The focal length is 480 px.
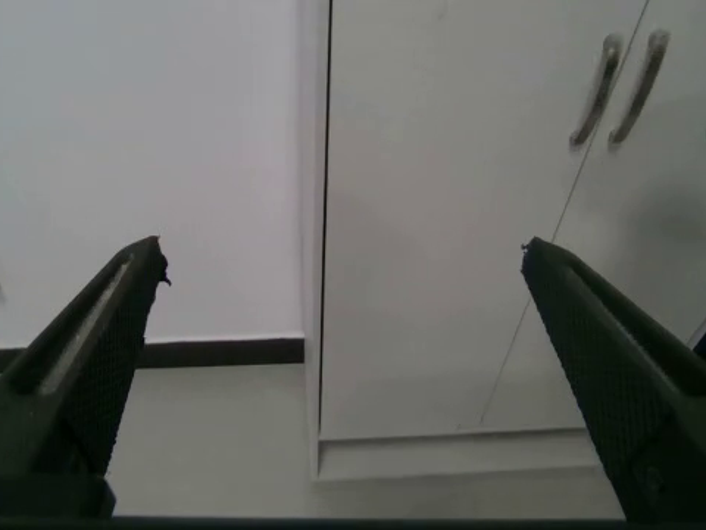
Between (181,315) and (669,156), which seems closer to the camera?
(669,156)

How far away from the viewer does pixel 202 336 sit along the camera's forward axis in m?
0.728

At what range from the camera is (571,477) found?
2.355ft

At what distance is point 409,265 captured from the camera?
420 mm

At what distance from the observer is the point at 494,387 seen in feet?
1.836

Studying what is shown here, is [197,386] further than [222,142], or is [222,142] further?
[197,386]

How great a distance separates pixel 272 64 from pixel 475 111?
26.7 centimetres

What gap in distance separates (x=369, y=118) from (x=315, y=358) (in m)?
0.253

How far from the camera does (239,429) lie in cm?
69.6

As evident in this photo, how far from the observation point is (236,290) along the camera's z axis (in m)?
0.687

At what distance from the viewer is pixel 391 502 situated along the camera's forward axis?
2.145 ft

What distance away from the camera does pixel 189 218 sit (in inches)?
23.75

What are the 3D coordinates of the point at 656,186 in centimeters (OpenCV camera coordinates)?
(24.5, -6.4, 40.8)

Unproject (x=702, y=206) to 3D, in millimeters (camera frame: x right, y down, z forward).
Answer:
(293, -49, 428)

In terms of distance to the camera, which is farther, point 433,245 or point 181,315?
point 181,315

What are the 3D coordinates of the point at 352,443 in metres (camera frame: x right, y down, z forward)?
(-0.003, 0.262, 0.695)

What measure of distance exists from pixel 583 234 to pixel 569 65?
0.495ft

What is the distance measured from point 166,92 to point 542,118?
38.6 centimetres

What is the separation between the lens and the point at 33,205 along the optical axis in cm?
55.7

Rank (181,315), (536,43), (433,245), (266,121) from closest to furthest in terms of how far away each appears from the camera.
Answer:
(536,43) → (433,245) → (266,121) → (181,315)

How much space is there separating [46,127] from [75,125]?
0.033 metres

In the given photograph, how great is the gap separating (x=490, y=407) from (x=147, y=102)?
535 millimetres

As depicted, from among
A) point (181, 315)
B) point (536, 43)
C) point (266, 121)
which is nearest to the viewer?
point (536, 43)
